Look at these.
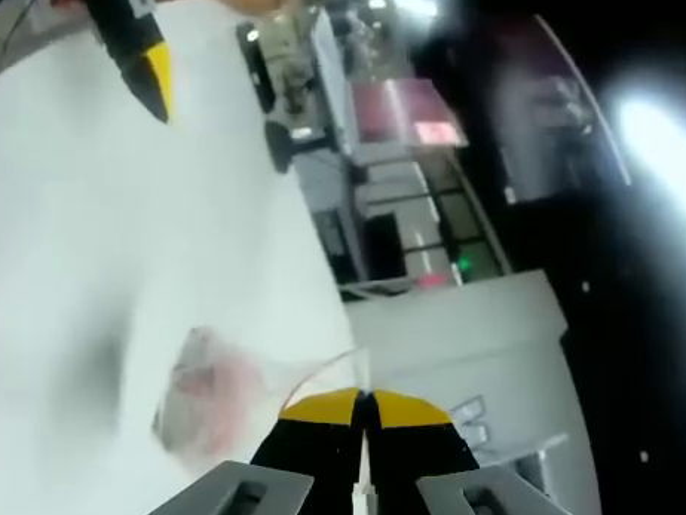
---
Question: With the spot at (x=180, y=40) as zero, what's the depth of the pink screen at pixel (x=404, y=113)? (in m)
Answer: 0.42

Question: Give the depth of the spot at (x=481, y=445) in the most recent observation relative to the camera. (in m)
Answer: 2.18

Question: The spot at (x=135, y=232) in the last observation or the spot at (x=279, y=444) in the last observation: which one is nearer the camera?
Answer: spot at (x=279, y=444) in the last observation

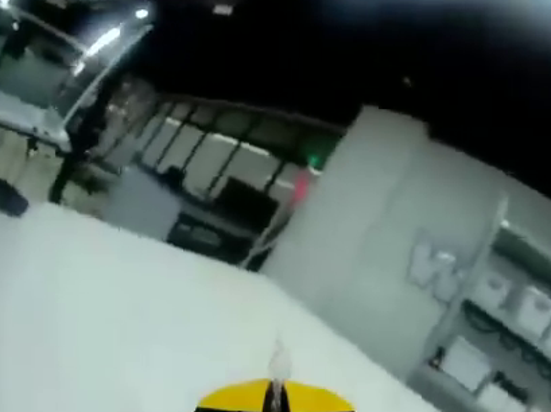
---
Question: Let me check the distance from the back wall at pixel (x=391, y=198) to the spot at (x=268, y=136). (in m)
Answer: 2.07

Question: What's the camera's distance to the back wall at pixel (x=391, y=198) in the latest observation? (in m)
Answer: 2.57

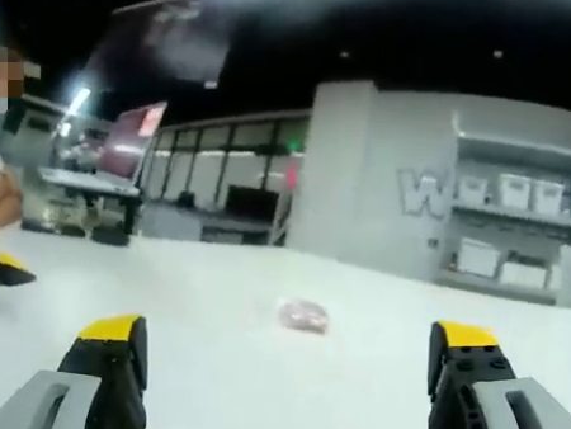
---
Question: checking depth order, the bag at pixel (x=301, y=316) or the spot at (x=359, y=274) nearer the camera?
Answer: bag at pixel (x=301, y=316)

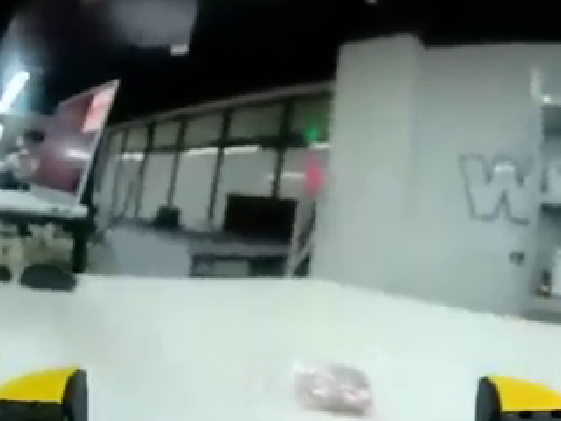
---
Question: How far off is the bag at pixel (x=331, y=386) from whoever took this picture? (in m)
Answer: 0.32

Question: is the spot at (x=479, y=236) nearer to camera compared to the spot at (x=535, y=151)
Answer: no

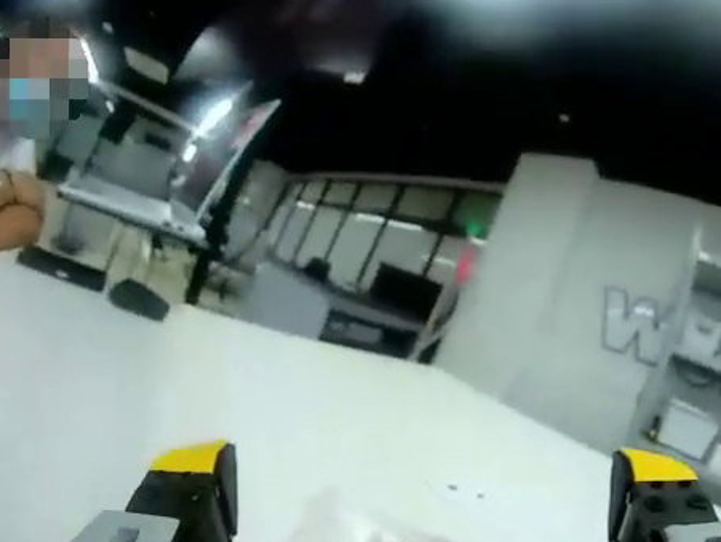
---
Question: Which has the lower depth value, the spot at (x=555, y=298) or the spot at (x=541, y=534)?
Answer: spot at (x=541, y=534)

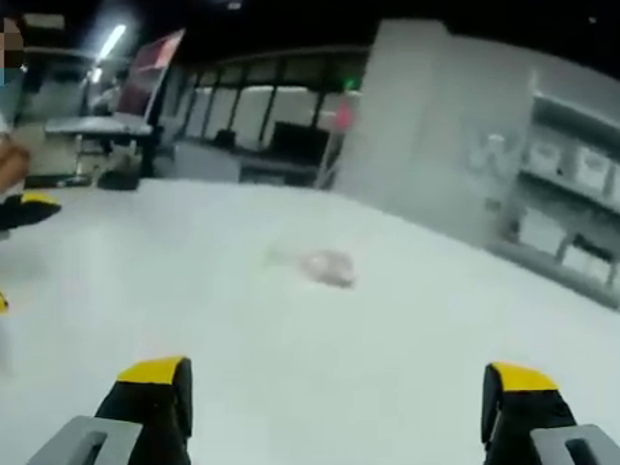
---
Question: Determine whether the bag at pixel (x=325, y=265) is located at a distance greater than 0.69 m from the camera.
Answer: no

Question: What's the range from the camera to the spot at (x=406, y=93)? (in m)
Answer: 2.47

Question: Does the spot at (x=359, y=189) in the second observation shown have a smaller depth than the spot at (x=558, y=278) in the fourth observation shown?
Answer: no

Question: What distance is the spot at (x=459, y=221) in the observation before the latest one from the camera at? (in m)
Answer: 3.78

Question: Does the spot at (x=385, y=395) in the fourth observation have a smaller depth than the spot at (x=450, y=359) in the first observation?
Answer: yes

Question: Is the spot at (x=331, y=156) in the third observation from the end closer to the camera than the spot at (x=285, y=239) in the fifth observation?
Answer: yes

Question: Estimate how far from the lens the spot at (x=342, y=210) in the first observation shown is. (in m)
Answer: 2.30

